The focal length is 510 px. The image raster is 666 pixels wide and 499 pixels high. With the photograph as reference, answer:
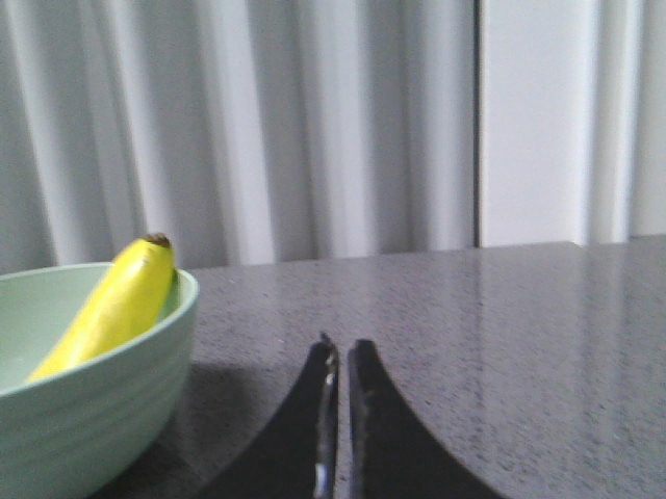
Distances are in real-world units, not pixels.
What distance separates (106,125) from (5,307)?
0.386 meters

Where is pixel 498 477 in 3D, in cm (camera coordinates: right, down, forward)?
(8.2, 12.1, 25.9)

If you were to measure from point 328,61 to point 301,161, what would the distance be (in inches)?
5.12

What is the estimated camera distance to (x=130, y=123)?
0.653 meters

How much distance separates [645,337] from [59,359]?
15.96 inches

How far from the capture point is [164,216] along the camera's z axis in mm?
677

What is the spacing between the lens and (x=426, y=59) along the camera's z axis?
2.041ft

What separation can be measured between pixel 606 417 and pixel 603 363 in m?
0.069

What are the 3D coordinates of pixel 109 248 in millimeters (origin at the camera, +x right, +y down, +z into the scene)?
(-319, 15, 720)

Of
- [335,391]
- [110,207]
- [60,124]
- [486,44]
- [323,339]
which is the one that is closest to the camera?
[335,391]

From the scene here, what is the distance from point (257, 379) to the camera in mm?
376

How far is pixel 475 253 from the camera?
0.647 meters

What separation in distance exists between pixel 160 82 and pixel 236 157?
0.127 m

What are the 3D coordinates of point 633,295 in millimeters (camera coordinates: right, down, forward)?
(274, 53, 475)

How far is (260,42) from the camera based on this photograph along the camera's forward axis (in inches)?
24.22

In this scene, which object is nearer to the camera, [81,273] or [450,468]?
[450,468]

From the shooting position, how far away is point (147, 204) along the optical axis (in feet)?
2.217

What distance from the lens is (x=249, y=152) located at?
654mm

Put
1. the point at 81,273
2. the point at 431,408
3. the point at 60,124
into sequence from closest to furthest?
the point at 431,408 < the point at 81,273 < the point at 60,124

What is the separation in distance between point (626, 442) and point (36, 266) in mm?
730

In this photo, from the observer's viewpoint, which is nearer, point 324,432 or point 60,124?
point 324,432

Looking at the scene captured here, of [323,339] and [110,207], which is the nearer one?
[323,339]

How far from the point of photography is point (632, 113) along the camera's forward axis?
1.988ft
